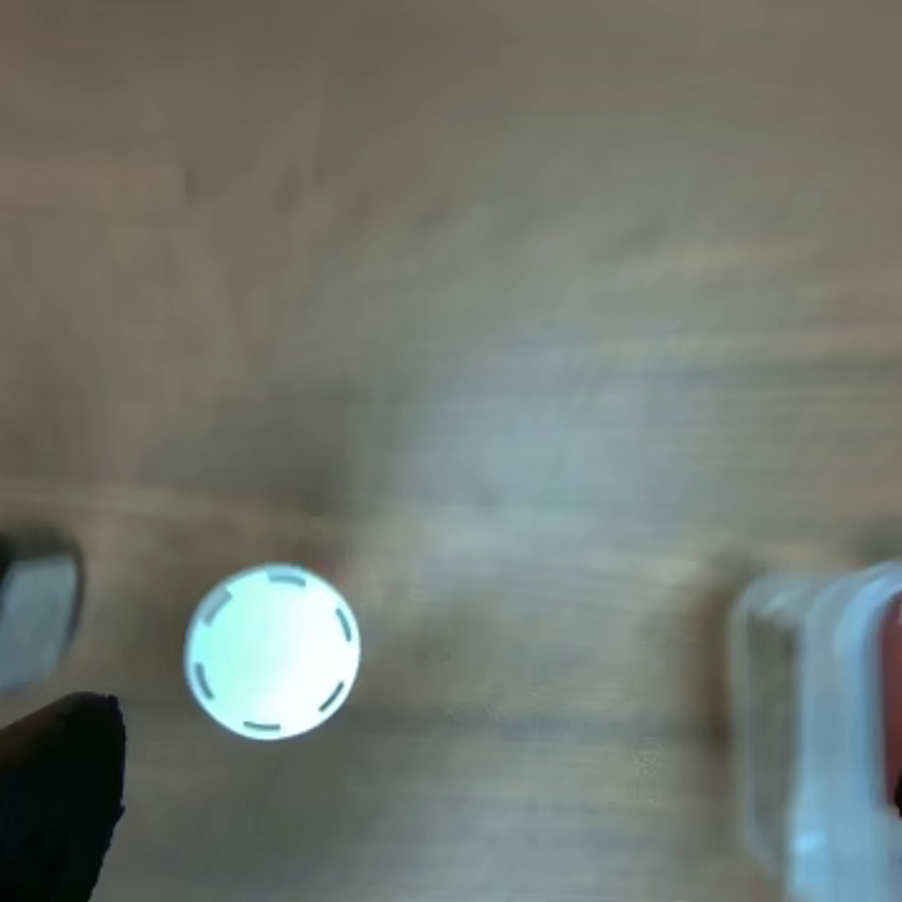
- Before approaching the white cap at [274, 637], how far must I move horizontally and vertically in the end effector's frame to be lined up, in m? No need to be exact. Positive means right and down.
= [-0.05, 0.04]
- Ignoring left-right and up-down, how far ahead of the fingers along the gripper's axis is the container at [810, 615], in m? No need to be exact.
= 0.20
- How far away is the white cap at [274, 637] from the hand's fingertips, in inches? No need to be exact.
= 3
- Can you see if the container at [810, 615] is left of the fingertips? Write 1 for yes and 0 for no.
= 0
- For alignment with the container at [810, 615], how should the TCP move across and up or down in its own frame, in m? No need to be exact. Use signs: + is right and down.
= [0.12, 0.13]
